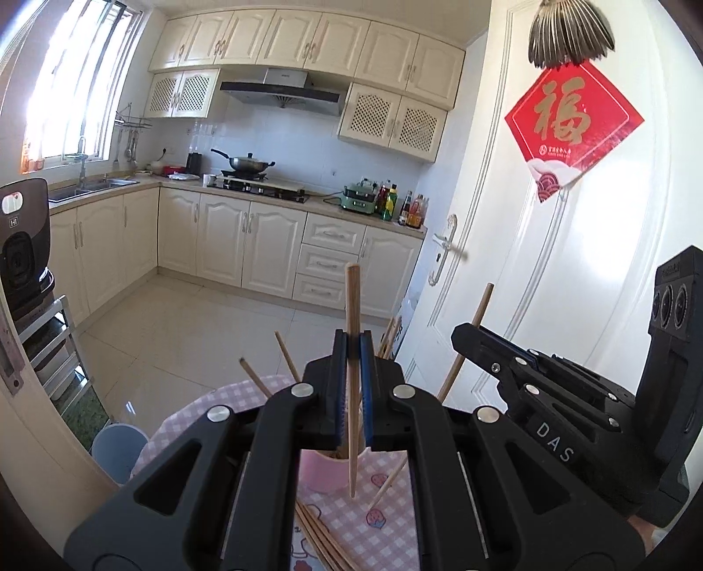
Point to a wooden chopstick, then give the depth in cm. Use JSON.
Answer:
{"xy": [353, 308], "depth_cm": 12.6}

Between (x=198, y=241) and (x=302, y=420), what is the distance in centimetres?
207.9

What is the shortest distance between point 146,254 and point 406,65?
2386 mm

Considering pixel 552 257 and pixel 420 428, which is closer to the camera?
pixel 420 428

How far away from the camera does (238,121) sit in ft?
6.416

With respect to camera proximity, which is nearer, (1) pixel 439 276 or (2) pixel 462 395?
(2) pixel 462 395

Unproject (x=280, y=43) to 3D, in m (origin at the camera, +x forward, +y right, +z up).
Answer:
(1.409, -0.537, 1.666)

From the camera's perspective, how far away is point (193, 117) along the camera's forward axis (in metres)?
1.699

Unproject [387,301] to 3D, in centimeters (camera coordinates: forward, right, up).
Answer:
(202.1, 25.0, -22.6)

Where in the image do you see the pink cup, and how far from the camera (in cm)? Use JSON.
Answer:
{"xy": [323, 475], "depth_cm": 24.9}

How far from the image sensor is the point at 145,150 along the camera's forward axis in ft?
5.853

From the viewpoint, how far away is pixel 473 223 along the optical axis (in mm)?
744

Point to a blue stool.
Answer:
(117,448)

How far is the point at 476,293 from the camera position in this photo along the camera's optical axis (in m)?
0.683

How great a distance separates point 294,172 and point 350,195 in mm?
635

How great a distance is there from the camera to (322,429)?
68 millimetres

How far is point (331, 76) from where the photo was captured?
1590 mm

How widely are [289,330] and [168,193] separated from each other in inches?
54.05

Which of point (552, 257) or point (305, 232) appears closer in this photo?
point (552, 257)

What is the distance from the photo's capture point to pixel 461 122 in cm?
151.3

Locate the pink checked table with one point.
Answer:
(387, 518)
